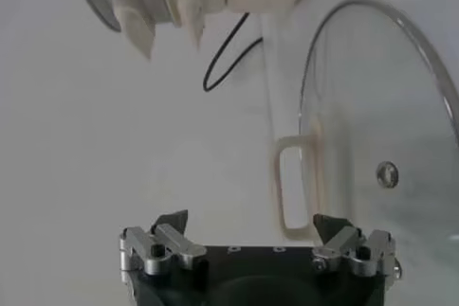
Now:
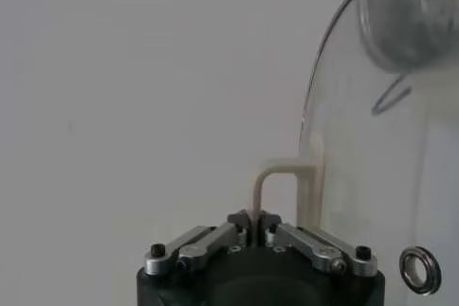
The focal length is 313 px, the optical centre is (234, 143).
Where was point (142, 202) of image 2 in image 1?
[34, 209]
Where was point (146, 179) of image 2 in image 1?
[34, 188]
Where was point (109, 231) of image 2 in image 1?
[7, 242]
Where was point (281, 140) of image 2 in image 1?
[141, 133]
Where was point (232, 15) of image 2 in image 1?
[83, 40]
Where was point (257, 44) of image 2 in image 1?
[107, 59]
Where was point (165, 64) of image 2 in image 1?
[37, 88]
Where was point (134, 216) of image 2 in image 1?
[28, 223]
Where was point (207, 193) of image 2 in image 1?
[88, 191]
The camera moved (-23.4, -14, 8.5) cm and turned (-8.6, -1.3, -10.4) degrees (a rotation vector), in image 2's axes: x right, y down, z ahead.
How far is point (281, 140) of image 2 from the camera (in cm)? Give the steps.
Same point in image 1: (141, 133)
Lens distortion: small
Corrected for the turn = (141, 133) rotated by (8.6, 1.3, 10.4) degrees = (155, 69)
Shift in x = 155 - 281 = -126 px
Pixels from centre = 155 - 234 = -79 px
Depth = (focal length × move right - pixels from centre × move ahead) / shift = (313 × (-23.4) - (-79) × 8.5) / (-126) = (-7324.2 - (-671.5)) / (-126) = -6652.7 / (-126) = 52.8 cm
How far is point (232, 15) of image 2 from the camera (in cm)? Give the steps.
Same point in image 1: (83, 40)
Lens distortion: small
Corrected for the turn = (83, 40) rotated by (8.6, 1.3, 10.4) degrees = (108, -41)
Shift in x = 108 - 232 = -124 px
Pixels from centre = 108 - 234 = -126 px
Depth = (focal length × move right - pixels from centre × move ahead) / shift = (313 × (-23.4) - (-126) × 8.5) / (-124) = (-7324.2 - (-1071)) / (-124) = -6253.2 / (-124) = 50.4 cm
